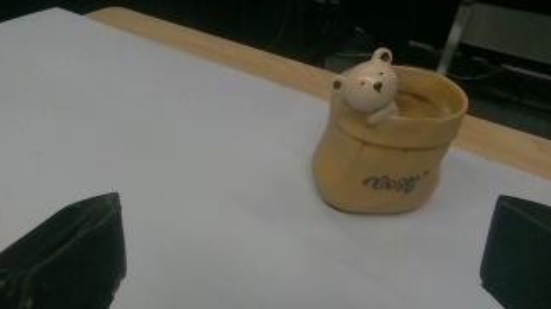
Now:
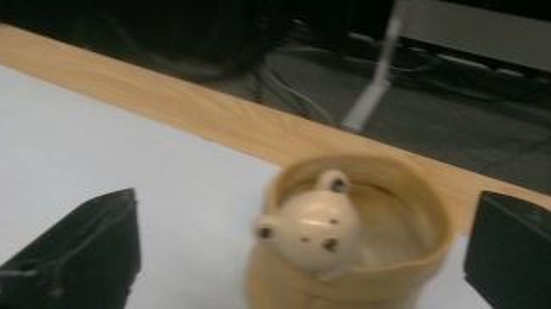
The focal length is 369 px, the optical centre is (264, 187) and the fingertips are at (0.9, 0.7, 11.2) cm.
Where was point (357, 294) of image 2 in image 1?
[394, 140]
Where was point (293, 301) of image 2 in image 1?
[349, 150]
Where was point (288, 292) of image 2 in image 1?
[345, 144]
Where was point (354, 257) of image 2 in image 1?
[393, 108]
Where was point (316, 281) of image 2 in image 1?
[366, 125]
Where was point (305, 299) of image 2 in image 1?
[357, 147]
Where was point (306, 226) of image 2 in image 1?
[363, 79]
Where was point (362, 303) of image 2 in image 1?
[397, 149]
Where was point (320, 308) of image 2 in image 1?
[367, 154]
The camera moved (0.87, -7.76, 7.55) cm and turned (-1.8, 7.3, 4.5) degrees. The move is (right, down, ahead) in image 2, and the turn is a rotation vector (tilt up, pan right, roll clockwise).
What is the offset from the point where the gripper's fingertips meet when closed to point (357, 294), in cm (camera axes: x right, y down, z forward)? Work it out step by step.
Match in image 1: (394, 140)
Lens distortion: small
With the camera's turn undone = (394, 140) rotated by (1.8, -7.3, -4.5) degrees = (339, 122)
Disparity in y = 122 - 294 = -172 px
Pixels from centre = 122 - 187 = -65 px
Depth = (focal length * move down - pixels from centre * move ahead) / disparity = (369 * (-7.76) - (-65) * 7.55) / (-172) = (-2863.44 - (-490.75)) / (-172) = -2372.69 / (-172) = 13.8 cm
Right of the camera = (x - centre x) * depth / focal length = (357 - 264) * 13.8 / 369 = 3.5 cm
Down from the camera = (y - centre y) * depth / focal length = (294 - 187) * 13.8 / 369 = 4.0 cm
Offset = (right, down, depth) - fingertips = (3.5, 4.0, 13.8) - (0.9, 0.7, 11.2) = (2.6, 3.3, 2.6) cm
Would the fingertips close on that exact spot? no
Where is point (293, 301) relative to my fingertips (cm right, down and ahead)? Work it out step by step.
Match in image 1: (349, 150)
Lens distortion: small
With the camera's turn undone = (349, 150) rotated by (1.8, -7.3, -4.5) degrees = (297, 134)
Disparity in y = 134 - 301 = -167 px
Pixels from centre = 134 - 187 = -53 px
Depth = (focal length * move down - pixels from centre * move ahead) / disparity = (369 * (-7.76) - (-53) * 7.55) / (-167) = (-2863.44 - (-400.15)) / (-167) = -2463.29 / (-167) = 14.8 cm
Right of the camera = (x - centre x) * depth / focal length = (293 - 264) * 14.8 / 369 = 1.2 cm
Down from the camera = (y - centre y) * depth / focal length = (301 - 187) * 14.8 / 369 = 4.6 cm
Offset = (right, down, depth) - fingertips = (1.2, 4.6, 14.8) - (0.9, 0.7, 11.2) = (0.3, 3.9, 3.6) cm
Would the fingertips close on that exact spot? no
